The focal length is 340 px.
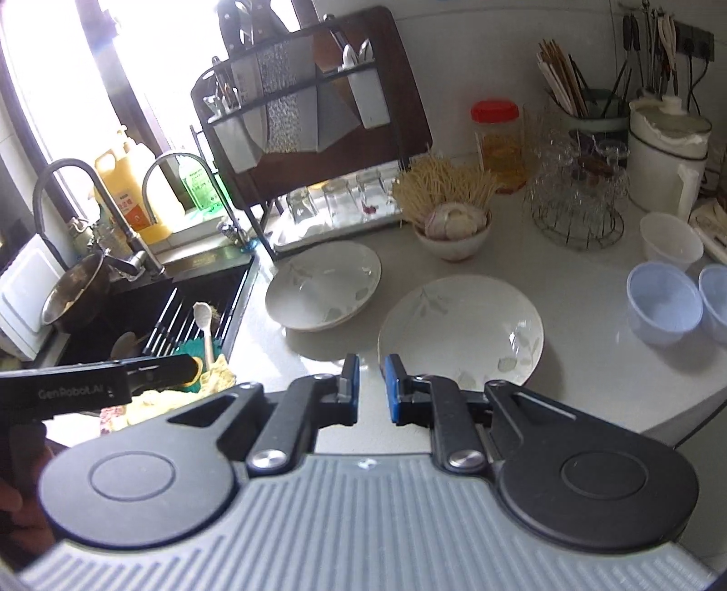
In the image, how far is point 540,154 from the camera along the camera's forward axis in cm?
42.0

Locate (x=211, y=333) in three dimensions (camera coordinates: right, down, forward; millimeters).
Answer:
(-327, 111, 637)

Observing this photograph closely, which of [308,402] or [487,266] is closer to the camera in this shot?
[308,402]

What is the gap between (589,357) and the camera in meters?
0.323

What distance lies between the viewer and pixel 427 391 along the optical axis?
95 mm

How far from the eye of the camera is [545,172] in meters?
0.433

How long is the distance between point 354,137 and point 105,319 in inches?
36.63

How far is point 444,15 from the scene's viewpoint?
0.462 meters

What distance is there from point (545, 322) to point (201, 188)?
790 mm

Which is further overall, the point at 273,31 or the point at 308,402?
the point at 273,31

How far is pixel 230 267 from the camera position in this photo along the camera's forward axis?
2.197 ft

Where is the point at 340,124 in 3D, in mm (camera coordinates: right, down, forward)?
(-45, -247, 493)

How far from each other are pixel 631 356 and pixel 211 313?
729 mm

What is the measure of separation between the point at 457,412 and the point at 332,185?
588mm

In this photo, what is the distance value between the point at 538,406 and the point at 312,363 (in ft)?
1.258

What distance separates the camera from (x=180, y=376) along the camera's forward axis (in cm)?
16.6

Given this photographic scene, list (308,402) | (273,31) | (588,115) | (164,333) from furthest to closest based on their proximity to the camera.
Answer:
1. (164,333)
2. (588,115)
3. (273,31)
4. (308,402)

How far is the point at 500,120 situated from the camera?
0.519m

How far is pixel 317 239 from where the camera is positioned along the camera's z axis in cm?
61.3

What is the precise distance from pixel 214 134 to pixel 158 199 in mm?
435

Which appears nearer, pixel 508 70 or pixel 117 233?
pixel 508 70

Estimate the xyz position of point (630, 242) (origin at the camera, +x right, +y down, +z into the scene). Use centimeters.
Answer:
(42.7, -6.2, 42.2)

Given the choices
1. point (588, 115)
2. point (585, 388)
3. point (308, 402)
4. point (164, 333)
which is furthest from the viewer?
point (164, 333)
